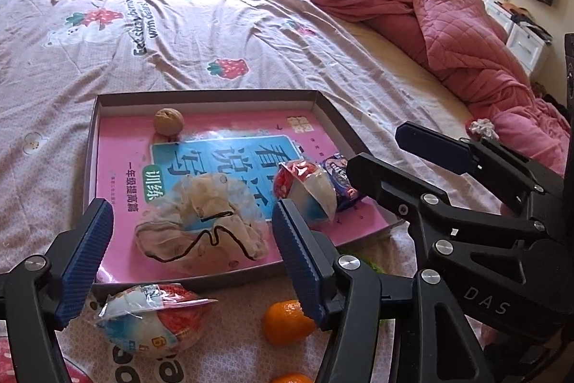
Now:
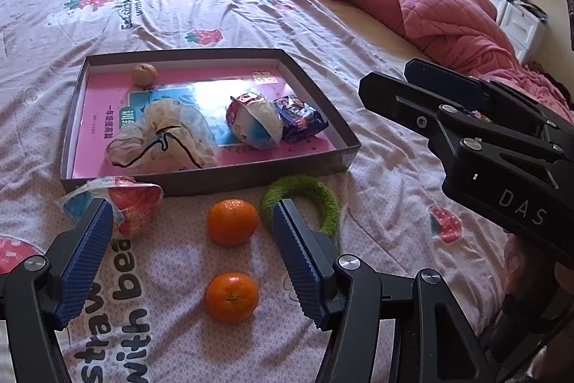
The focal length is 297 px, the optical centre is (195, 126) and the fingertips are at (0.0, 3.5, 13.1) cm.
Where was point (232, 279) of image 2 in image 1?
out of view
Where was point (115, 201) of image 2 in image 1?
[166, 324]
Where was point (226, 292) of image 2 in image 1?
out of view
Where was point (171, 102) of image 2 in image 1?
[216, 176]
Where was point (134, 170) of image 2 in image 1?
[177, 268]
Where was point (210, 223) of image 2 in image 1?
[266, 325]
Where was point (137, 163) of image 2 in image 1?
[180, 260]
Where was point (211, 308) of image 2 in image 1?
out of view
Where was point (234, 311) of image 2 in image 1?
out of view
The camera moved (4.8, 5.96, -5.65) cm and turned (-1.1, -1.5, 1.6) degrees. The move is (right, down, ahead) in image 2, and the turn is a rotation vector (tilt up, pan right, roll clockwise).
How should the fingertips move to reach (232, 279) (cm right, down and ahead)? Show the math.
In image 1: out of view, so can't triangulate
Estimated depth ≈ 19.0 cm
Right of the camera ≈ 2.6 cm
Down from the camera ≈ 10.9 cm
Offset = (right, down, depth) - fingertips = (2.6, 10.9, 19.0) - (0.0, 3.5, 13.1) = (2.6, 7.4, 5.9) cm
Between the fingers? no
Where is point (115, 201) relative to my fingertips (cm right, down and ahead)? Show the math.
In image 1: (166, 324)
Lens distortion: too large to triangulate
Estimated depth ≈ 20.4 cm
Right of the camera ≈ -5.8 cm
Down from the camera ≈ 5.4 cm
Offset = (right, down, depth) - fingertips = (-5.8, 5.4, 20.4) - (0.0, 3.5, 13.1) = (-5.8, 1.9, 7.3) cm
Between the fingers? no
